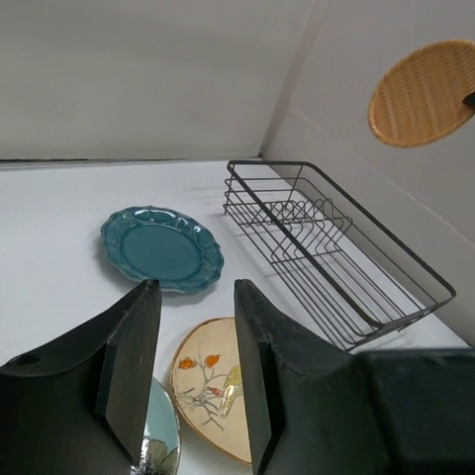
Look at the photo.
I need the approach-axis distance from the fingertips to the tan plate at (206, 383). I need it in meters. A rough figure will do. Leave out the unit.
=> 0.09
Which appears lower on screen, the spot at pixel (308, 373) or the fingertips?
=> the spot at pixel (308, 373)
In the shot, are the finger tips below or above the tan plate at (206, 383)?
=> above
